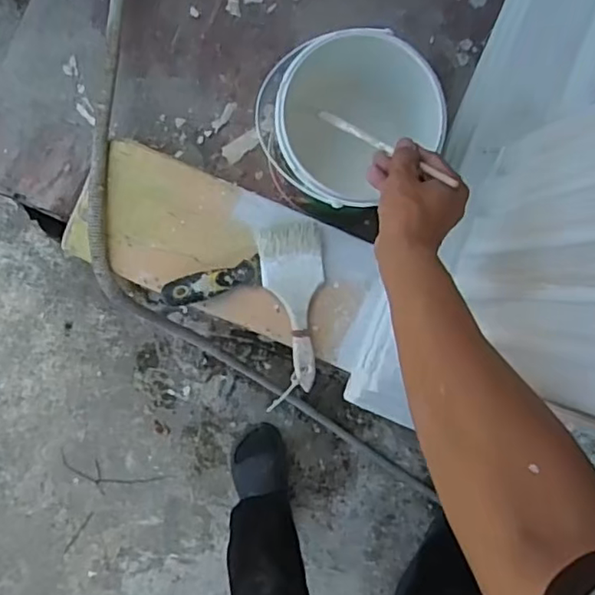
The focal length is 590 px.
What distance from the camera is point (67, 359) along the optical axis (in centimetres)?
114.2

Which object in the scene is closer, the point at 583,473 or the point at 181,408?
the point at 583,473

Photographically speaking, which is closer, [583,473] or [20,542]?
[583,473]

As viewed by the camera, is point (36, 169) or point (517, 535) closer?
point (517, 535)

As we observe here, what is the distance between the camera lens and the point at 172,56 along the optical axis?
78.5 centimetres

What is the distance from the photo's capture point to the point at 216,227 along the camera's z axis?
699 mm

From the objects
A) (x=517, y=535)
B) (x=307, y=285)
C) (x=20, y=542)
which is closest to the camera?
(x=517, y=535)

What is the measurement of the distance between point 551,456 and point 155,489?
0.980 metres

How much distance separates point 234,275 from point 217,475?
635 mm

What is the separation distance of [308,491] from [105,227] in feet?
2.513

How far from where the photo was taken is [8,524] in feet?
3.736

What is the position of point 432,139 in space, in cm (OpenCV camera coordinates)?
(14.7, -17.2, 64.4)

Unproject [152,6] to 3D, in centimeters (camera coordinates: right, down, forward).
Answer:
(-19.1, -38.4, 78.0)

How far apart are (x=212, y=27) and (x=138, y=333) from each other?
1.979 ft

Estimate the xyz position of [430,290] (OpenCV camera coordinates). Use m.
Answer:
(0.101, -0.005, 0.449)

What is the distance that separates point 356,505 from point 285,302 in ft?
2.295

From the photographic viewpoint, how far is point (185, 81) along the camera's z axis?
78.7 centimetres

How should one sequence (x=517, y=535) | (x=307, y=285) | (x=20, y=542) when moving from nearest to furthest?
(x=517, y=535), (x=307, y=285), (x=20, y=542)

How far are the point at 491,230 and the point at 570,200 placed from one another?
0.131m

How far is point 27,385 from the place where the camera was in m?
1.135

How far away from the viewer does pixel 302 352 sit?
702mm

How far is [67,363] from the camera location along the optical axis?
114.2 centimetres

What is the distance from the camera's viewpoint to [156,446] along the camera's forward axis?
3.842 ft
